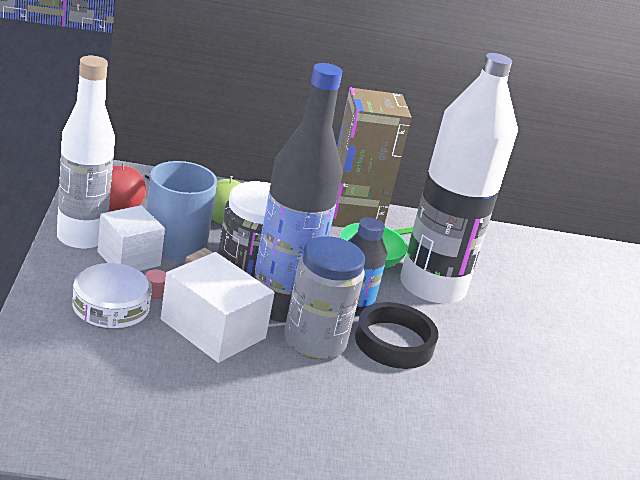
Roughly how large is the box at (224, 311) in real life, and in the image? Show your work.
Actual span ≈ 13.0 cm
Edge pixels: (168, 271), (262, 339)
Span in pixels = √((262 - 168)² + (339 - 271)²) = 116 px
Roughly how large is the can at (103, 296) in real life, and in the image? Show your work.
Actual span ≈ 8.2 cm
Edge pixels: (73, 296), (150, 296)
Span in pixels = 150 - 73 = 77 px
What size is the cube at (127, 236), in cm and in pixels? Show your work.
Actual span ≈ 7.6 cm
Edge pixels: (99, 234), (163, 239)
Span in pixels = √((163 - 99)² + (239 - 234)²) = 64 px
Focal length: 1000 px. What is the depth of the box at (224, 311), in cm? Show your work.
Distance = focal length · actual span / span in pixels = 1000 · 13.0 / 116 = 112.1 cm
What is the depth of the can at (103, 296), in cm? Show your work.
Distance = focal length · actual span / span in pixels = 1000 · 8.2 / 77 = 106.5 cm
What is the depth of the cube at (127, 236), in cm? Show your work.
Distance = focal length · actual span / span in pixels = 1000 · 7.6 / 64 = 118.8 cm
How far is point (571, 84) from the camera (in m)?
1.721
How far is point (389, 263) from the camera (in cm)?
127.1
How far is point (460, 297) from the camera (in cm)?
126.8
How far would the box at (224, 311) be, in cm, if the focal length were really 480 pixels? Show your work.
Distance = focal length · actual span / span in pixels = 480 · 13.0 / 116 = 53.8 cm
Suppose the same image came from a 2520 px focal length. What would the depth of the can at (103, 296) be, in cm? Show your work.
Distance = focal length · actual span / span in pixels = 2520 · 8.2 / 77 = 268.4 cm
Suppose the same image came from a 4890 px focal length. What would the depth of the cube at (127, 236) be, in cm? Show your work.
Distance = focal length · actual span / span in pixels = 4890 · 7.6 / 64 = 580.7 cm
